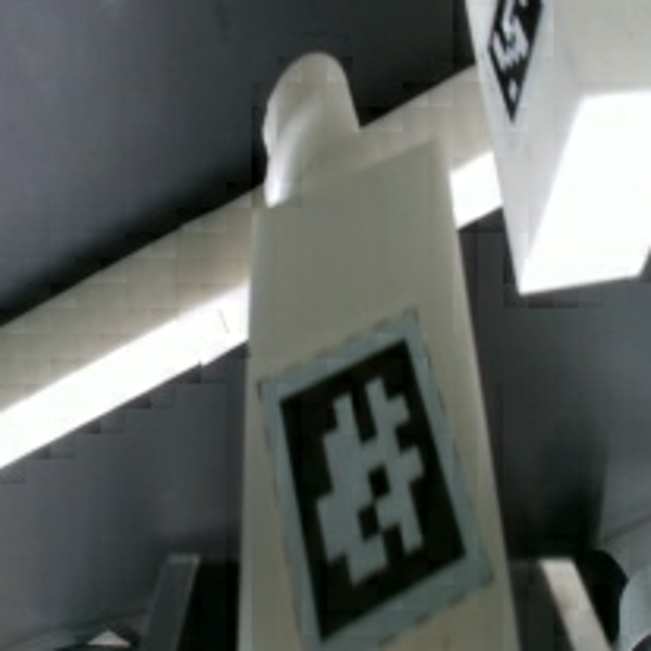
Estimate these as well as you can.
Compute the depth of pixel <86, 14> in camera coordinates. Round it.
0.18 m.
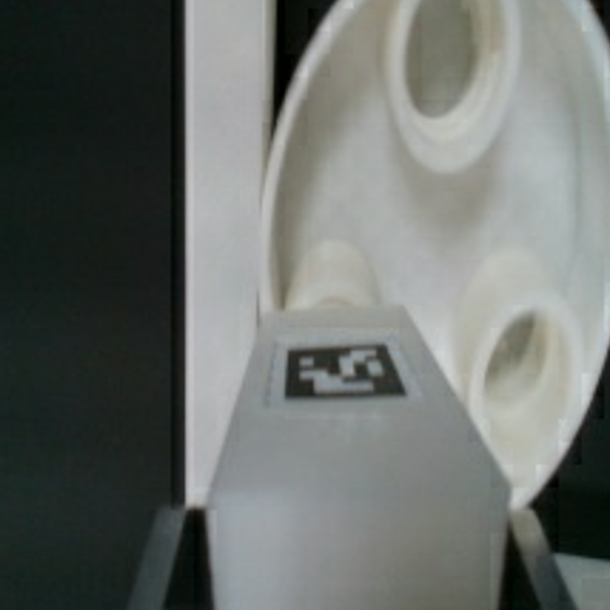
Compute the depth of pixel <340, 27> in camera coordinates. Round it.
0.13 m.
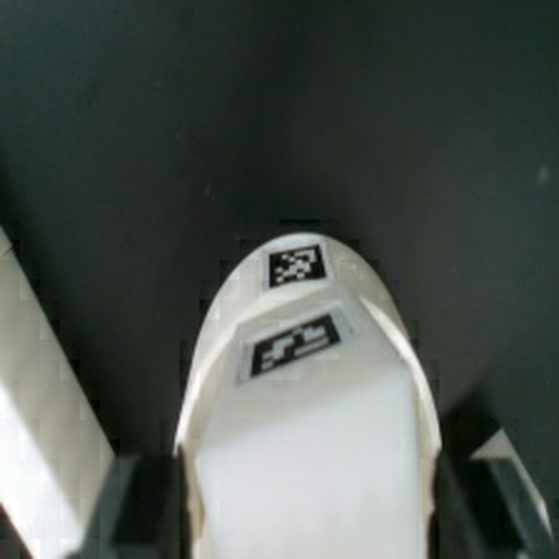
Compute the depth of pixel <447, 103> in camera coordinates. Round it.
0.15 m.
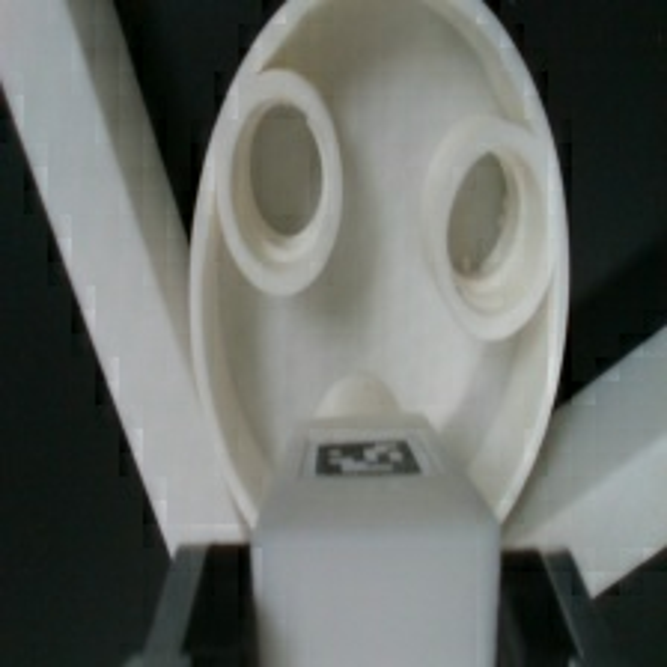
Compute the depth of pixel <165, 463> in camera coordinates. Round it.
0.13 m.
